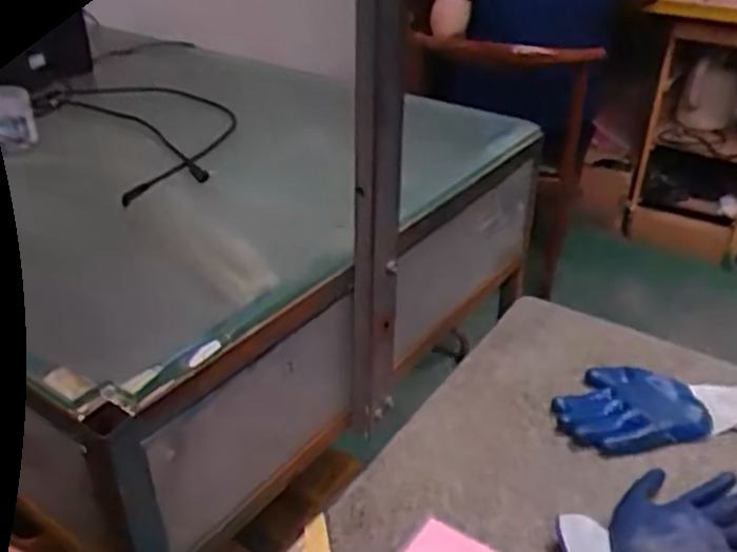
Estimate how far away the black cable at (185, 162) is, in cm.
83.2
